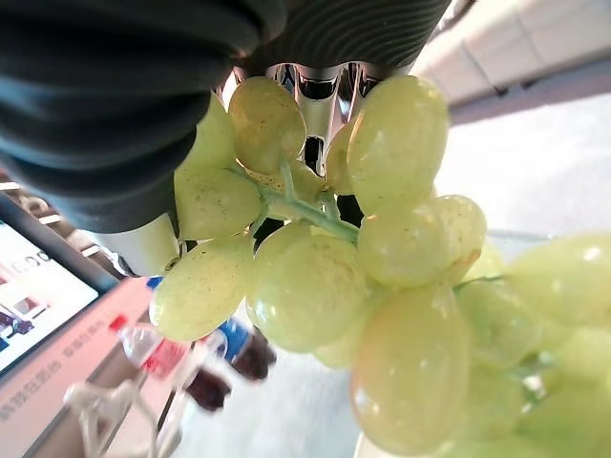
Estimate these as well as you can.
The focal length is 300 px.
Question: Work out how far the spot at pixel (x=360, y=14) is from the camera's viewpoint. Round it. Reply in plain English.
Answer: Relative to the camera, the spot at pixel (x=360, y=14) sits at a depth of 7 cm.

Question: what depth is the spot at pixel (x=293, y=311) at
Round it. Reply in plain English.
Answer: The spot at pixel (x=293, y=311) lies at roughly 9 cm from the camera.

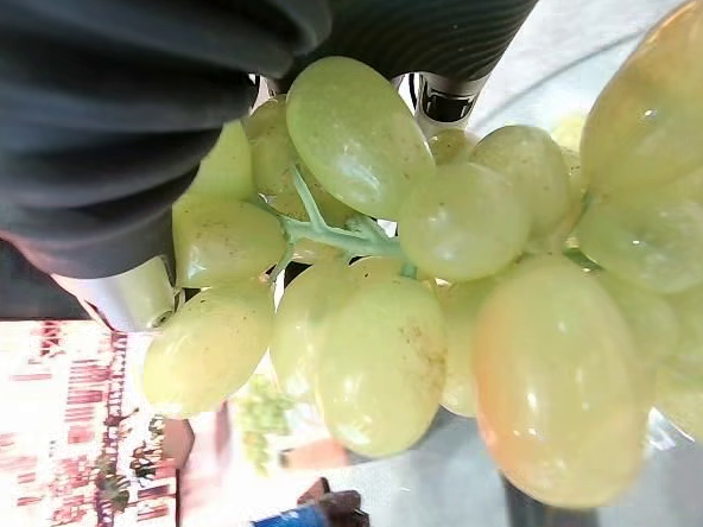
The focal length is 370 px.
Question: Work out how far the spot at pixel (x=702, y=151) is from the camera's viewpoint. Round it. Reply in plain English.
Answer: Relative to the camera, the spot at pixel (x=702, y=151) sits at a depth of 7 cm.

Question: what depth is the spot at pixel (x=335, y=215) at
Round it. Reply in plain English.
Answer: The spot at pixel (x=335, y=215) lies at roughly 9 cm from the camera.

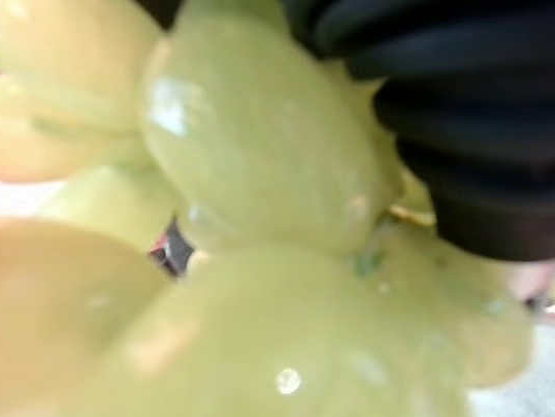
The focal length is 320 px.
Question: Work out how far the spot at pixel (x=457, y=179) is from the camera's viewpoint. Round it. Reply in plain English.
Answer: Relative to the camera, the spot at pixel (x=457, y=179) sits at a depth of 6 cm.

Question: what depth is the spot at pixel (x=32, y=153) at
Round it. Reply in plain English.
Answer: The spot at pixel (x=32, y=153) lies at roughly 8 cm from the camera.

